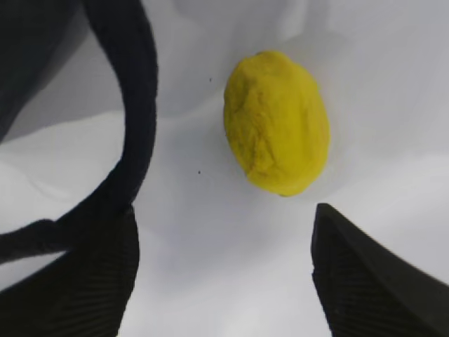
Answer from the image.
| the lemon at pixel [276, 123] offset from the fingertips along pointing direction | 2.0 inches |
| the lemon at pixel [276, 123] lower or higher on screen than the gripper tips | Higher |
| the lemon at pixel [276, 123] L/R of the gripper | Right |
